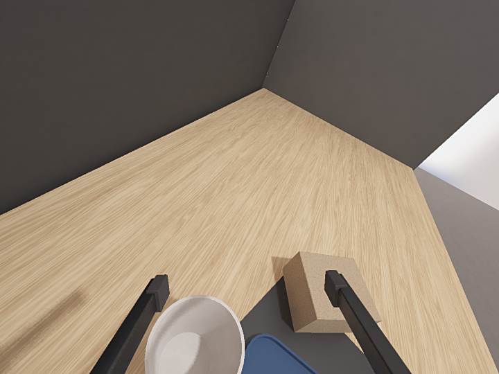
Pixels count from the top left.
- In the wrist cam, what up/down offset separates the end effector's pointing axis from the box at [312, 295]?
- About 121 millimeters down.
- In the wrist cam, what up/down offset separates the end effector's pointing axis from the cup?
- About 149 millimeters down.
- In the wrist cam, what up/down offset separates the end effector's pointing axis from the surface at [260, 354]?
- About 179 millimeters down.
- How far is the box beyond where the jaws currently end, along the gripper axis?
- The box is 133 millimeters ahead.
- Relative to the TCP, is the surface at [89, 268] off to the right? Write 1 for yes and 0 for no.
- 0
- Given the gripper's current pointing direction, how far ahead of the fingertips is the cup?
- 97 millimeters forward.
